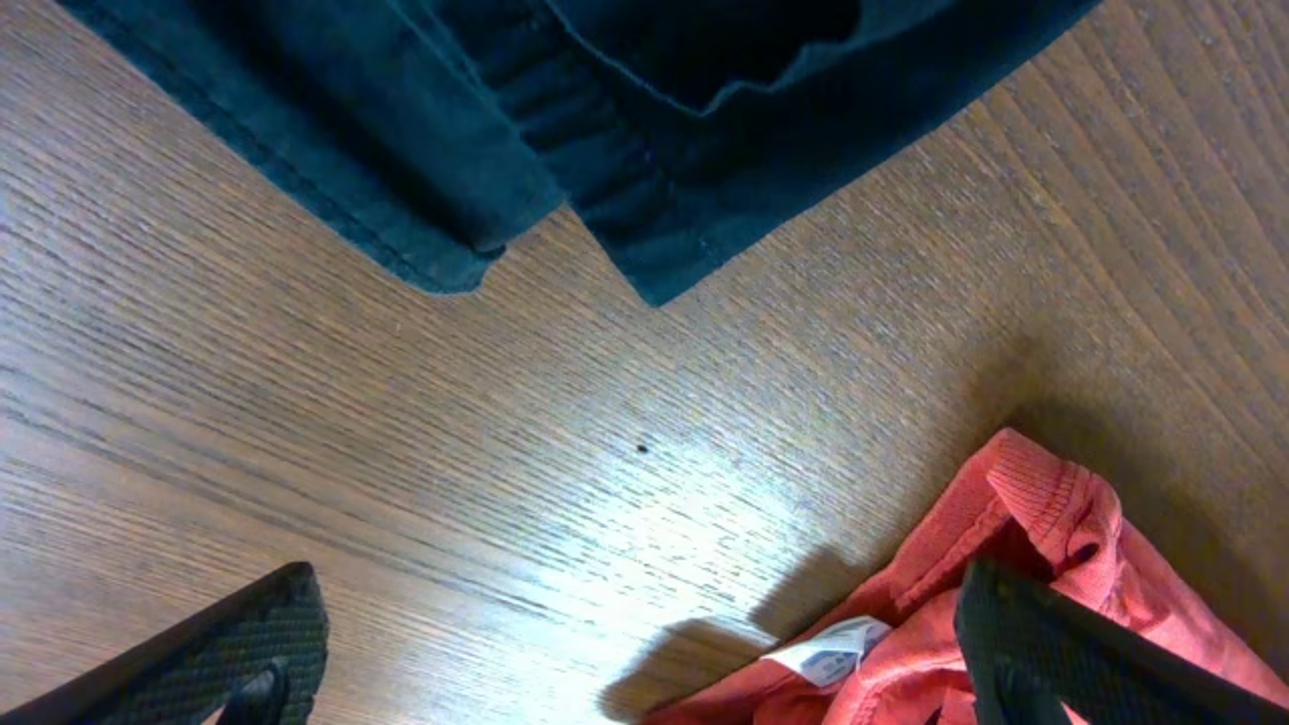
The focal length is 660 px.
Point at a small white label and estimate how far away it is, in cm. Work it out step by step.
Position in the image: (820, 657)
Endpoints: (794, 671), (888, 628)
Size in the image = sqrt((888 - 794)^2 + (671 - 628)^2) = 103 px
Real size: about 3.3 cm
Depth = focal length * real size / size in the image = 660 * 3.3 / 103 = 21.1 cm
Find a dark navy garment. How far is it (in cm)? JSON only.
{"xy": [440, 117], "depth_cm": 9.0}
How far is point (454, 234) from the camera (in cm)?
9.7
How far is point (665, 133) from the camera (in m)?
0.083
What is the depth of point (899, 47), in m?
0.079
